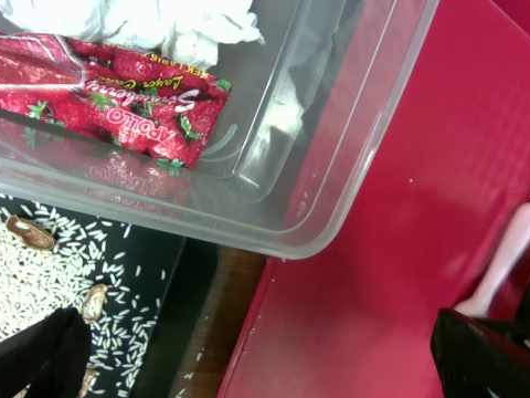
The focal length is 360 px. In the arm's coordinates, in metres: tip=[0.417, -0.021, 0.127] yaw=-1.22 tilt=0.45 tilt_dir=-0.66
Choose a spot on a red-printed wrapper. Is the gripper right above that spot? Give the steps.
Red-printed wrapper: pixel (74, 93)
Going straight down, the gripper lands at: (176, 209)
Error right in the picture ≈ -0.049 m
Error up in the picture ≈ 0.065 m
Picture right, in the arm's axes = (cos(yaw), sin(yaw)) = (cos(-1.22), sin(-1.22)) = (0.344, -0.939)
Picture up, in the arm's axes = (-sin(yaw), cos(yaw)) = (0.939, 0.344)
Move = error right * picture right + error up * picture up = -0.049 * (0.344, -0.939) + 0.065 * (0.939, 0.344) = (0.044, 0.068) m
Target = tip + move = (0.417, -0.021) + (0.044, 0.068) = (0.461, 0.047) m
Length of the move = sqrt(0.044^2 + 0.068^2) = 0.081 m
Lined up (within 0.02 m)? 0.081 >= 0.02, so no
